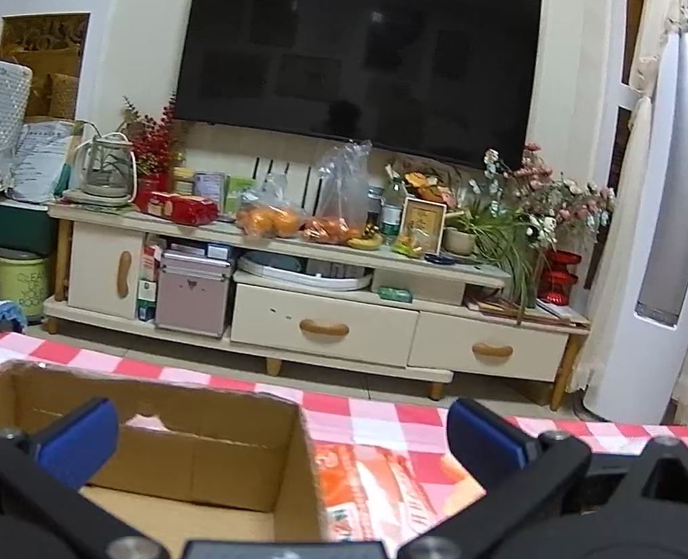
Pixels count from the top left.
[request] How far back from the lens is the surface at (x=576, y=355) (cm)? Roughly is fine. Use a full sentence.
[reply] Seen from the camera, the surface at (x=576, y=355) lies at a depth of 146 centimetres.
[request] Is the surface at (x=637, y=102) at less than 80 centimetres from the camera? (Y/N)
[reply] N
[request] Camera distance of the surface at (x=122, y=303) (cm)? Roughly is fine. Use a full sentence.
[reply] The surface at (x=122, y=303) has a depth from the camera of 135 centimetres.
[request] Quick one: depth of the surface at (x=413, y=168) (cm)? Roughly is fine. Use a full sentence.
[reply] The distance between the lens and the surface at (x=413, y=168) is 158 centimetres.
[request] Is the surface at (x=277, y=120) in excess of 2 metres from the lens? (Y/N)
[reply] N
